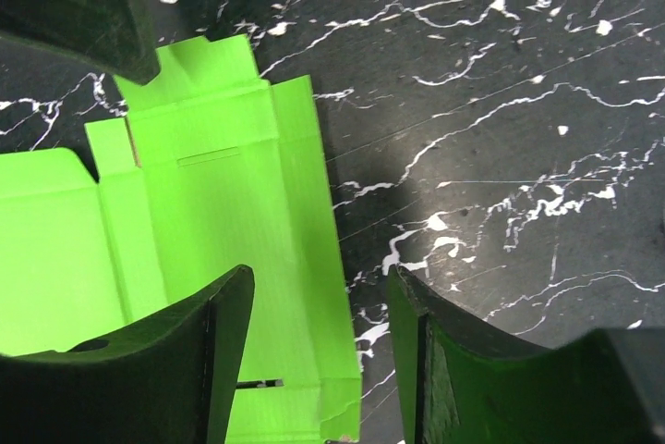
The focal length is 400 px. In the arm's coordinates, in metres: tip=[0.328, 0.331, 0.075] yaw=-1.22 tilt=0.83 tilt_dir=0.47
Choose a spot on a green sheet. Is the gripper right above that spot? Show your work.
Green sheet: pixel (206, 203)
Going straight down, the gripper lands at: (336, 254)
Gap right in the picture ~ -0.069 m
Gap up in the picture ~ 0.026 m
Picture right, in the arm's axes = (cos(yaw), sin(yaw)) = (cos(-1.22), sin(-1.22)) = (0.344, -0.939)
Picture up, in the arm's axes = (-sin(yaw), cos(yaw)) = (0.939, 0.344)
Move = gap right * picture right + gap up * picture up = -0.069 * (0.344, -0.939) + 0.026 * (0.939, 0.344) = (0.001, 0.074) m
Target = tip + move = (0.328, 0.331) + (0.001, 0.074) = (0.329, 0.405) m
Distance to move = sqrt(0.001**2 + 0.074**2) = 0.074 m
Lined up (within 0.02 m)? 0.074 >= 0.02, so no
